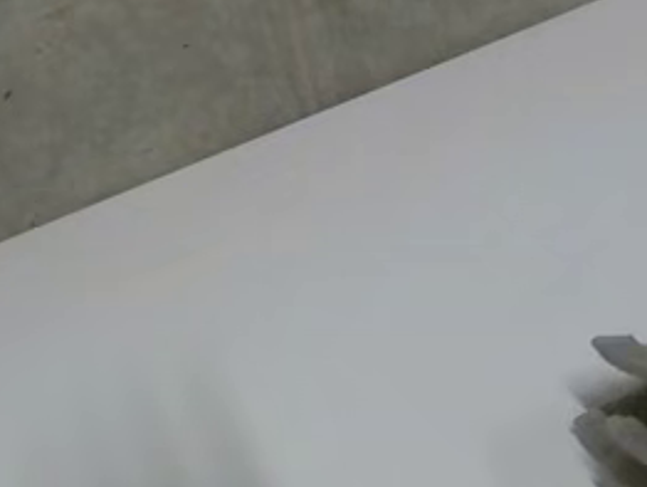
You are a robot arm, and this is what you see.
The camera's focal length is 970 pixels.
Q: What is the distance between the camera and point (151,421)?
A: The distance between the lens and point (151,421) is 52.3 cm.
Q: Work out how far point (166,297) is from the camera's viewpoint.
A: The distance from the camera to point (166,297) is 60.4 cm.
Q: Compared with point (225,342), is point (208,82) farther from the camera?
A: Yes
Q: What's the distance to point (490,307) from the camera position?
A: The depth at point (490,307) is 54.5 cm.
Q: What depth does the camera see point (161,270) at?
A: Looking through the camera, point (161,270) is about 63.0 cm away.
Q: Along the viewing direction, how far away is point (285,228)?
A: The z-distance from the camera to point (285,228) is 63.6 cm.
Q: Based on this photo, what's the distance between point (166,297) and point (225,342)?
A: The estimated distance from point (225,342) to point (166,297) is 6.3 cm.
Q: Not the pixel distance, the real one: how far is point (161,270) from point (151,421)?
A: The distance separating point (161,270) and point (151,421) is roughly 13.1 cm.
